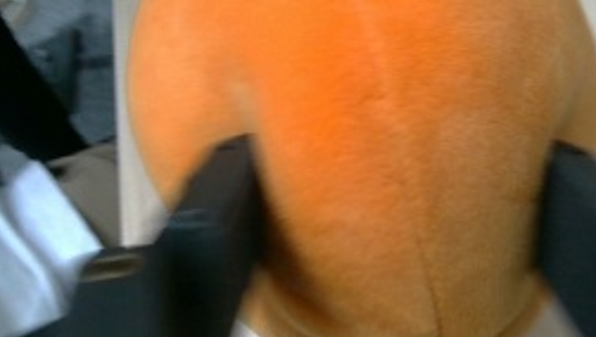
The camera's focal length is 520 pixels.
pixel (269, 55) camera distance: 0.080 meters
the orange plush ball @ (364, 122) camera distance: 0.075 meters
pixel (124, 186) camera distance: 0.226 meters
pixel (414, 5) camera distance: 0.074 meters
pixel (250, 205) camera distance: 0.081 meters
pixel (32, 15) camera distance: 1.613 meters
